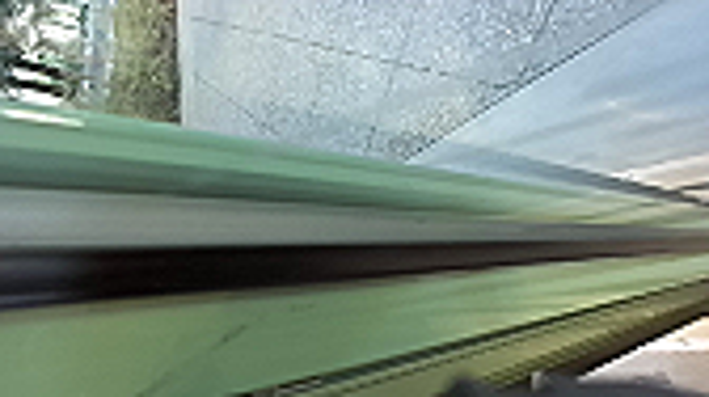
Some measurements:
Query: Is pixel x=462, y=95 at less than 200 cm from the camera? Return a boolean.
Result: True
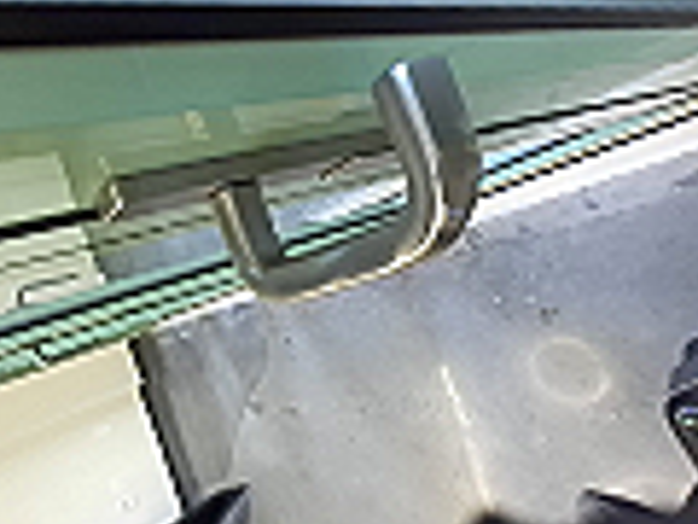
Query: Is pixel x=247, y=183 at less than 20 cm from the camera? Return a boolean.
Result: False
